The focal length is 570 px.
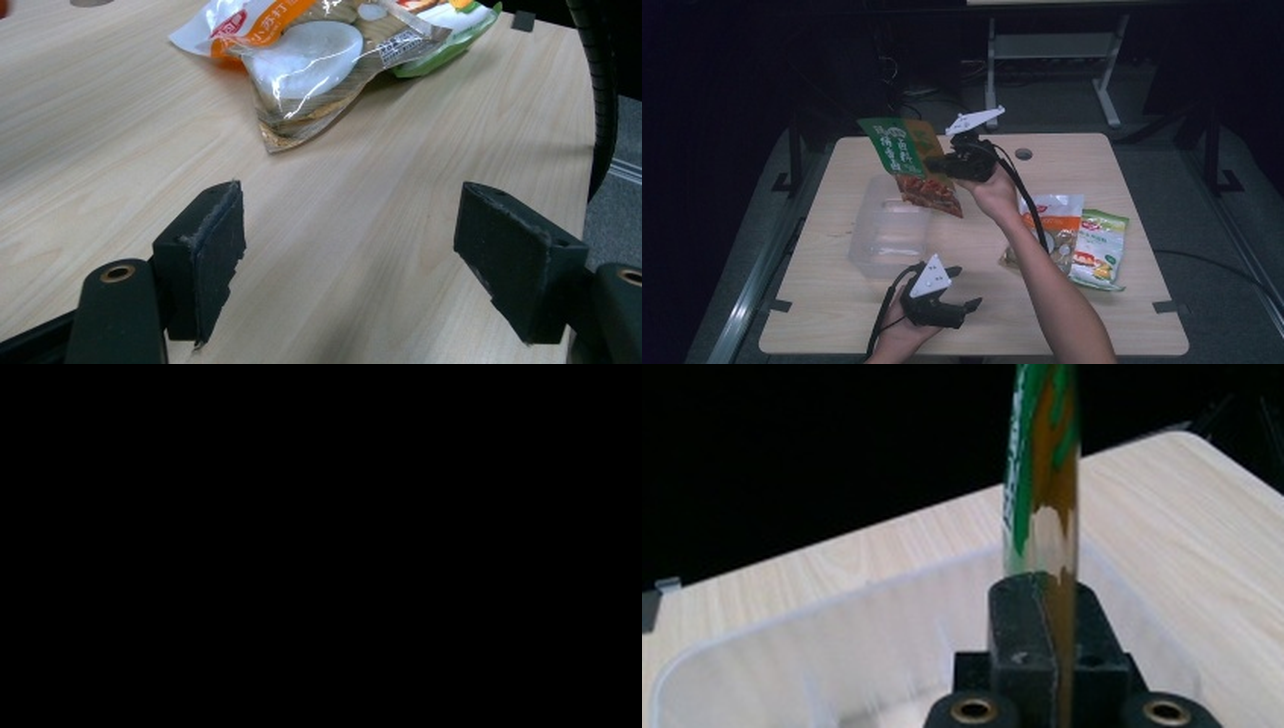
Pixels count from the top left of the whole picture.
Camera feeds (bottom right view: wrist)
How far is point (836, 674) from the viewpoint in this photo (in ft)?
1.074

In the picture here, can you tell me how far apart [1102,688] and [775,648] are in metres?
0.260

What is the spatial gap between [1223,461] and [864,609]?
0.377m

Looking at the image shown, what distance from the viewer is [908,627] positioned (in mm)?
328

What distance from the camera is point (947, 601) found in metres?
0.328

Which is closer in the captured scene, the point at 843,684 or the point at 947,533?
the point at 843,684

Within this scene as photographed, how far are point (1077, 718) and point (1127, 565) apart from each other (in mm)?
370

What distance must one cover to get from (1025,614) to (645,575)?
98.2 centimetres

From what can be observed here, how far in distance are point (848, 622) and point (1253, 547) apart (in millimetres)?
316

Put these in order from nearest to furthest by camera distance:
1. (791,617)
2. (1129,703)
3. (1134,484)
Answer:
(1129,703) < (791,617) < (1134,484)

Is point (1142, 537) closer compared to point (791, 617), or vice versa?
point (791, 617)

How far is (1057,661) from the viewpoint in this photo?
80mm

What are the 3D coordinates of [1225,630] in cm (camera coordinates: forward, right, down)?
(37.4, 17.8, 5.7)

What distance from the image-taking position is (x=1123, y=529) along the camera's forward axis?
0.461 meters

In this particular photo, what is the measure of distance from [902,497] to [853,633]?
0.706 meters

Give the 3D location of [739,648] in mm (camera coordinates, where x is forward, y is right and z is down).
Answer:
(294, -116, 54)

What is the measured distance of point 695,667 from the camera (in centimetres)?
28.4

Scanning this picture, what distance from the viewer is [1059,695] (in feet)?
0.252

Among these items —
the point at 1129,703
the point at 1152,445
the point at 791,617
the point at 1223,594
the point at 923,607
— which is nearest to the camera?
the point at 1129,703

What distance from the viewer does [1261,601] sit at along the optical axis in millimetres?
389

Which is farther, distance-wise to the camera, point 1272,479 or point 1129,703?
point 1272,479

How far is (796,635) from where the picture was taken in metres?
0.302

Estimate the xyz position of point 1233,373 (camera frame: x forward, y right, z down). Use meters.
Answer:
(1.275, 0.611, -0.389)
